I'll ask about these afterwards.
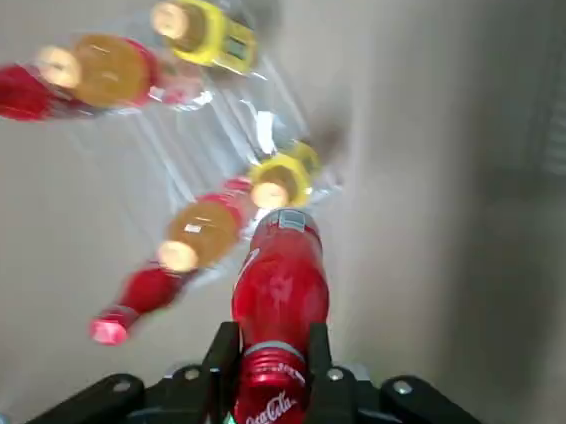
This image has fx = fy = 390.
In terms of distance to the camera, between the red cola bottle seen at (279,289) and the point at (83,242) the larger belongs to the point at (83,242).
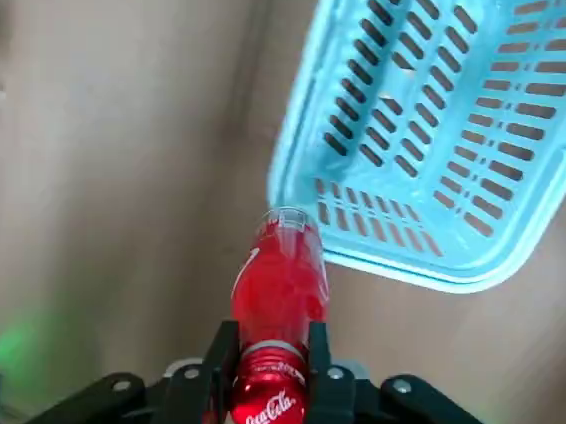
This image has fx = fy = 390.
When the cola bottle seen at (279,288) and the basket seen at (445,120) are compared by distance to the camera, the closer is the cola bottle.
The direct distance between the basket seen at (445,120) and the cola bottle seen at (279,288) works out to 384 mm.
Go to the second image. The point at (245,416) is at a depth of 122 mm.
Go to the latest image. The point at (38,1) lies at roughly 440 mm from the camera.
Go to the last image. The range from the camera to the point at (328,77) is 446 mm.
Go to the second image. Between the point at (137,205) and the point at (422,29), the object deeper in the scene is the point at (137,205).
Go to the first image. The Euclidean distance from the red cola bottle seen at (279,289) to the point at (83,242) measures 632 mm.
